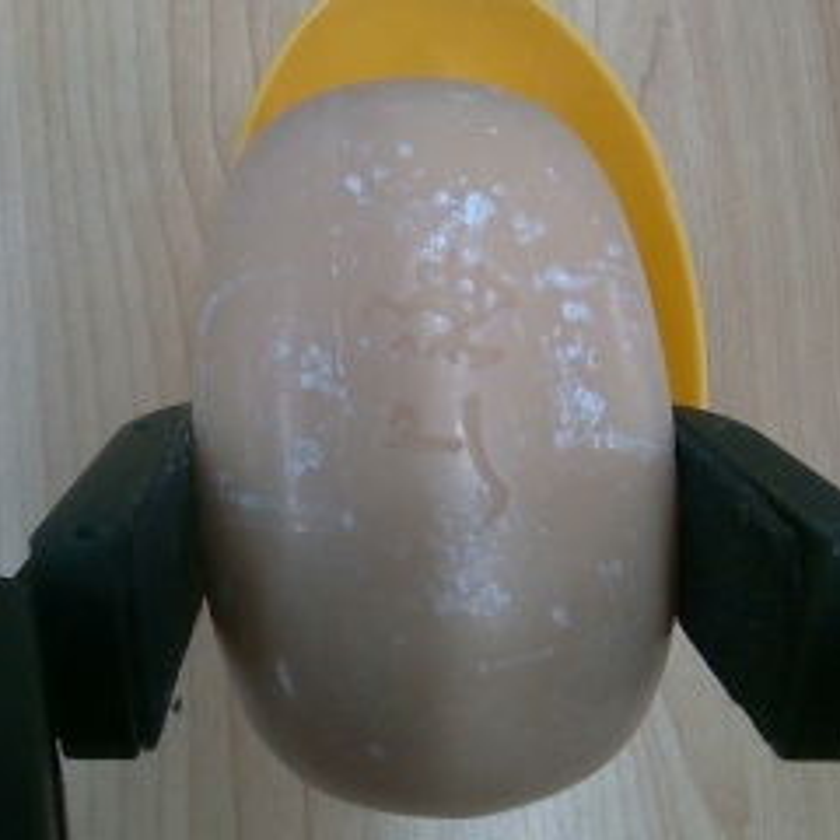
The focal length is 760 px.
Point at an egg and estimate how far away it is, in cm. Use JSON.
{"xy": [435, 432], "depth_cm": 7.5}
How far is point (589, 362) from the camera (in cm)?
7.9
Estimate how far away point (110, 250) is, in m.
0.167
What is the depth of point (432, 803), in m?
0.081
